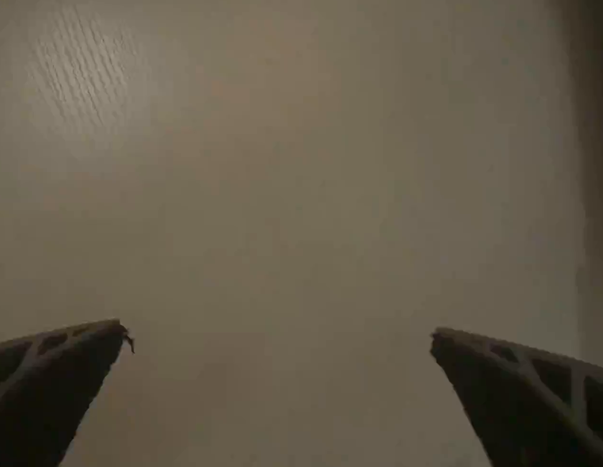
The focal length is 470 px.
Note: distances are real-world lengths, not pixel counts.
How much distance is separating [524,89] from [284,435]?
1.221ft

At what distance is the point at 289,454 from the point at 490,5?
0.421m

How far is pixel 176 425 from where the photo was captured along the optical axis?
32.1 centimetres

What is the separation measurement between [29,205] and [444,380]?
0.365m

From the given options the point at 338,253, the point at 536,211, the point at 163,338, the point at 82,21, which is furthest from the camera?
the point at 536,211

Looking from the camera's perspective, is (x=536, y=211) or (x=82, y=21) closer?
(x=82, y=21)

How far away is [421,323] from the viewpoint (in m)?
0.401

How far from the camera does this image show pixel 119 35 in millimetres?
277

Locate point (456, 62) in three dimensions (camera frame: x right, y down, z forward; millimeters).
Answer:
(135, -145, 387)

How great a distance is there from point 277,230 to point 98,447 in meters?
0.193

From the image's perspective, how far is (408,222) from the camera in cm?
38.4

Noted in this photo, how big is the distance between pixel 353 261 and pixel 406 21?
19.9 cm

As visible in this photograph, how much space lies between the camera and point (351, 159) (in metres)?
0.356

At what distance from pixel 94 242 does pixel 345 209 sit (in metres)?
0.183

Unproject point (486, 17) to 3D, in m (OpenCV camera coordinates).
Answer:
(0.169, -0.193, 0.398)

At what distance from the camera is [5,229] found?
0.261 meters

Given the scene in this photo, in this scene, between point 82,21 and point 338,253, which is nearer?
point 82,21

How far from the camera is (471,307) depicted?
42.2 cm

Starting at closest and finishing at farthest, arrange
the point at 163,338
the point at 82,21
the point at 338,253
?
1. the point at 82,21
2. the point at 163,338
3. the point at 338,253

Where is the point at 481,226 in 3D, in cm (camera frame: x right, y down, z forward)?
(16.2, -0.5, 41.7)

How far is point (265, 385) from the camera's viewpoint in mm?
347

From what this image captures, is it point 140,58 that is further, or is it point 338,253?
point 338,253

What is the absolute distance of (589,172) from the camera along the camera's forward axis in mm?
476
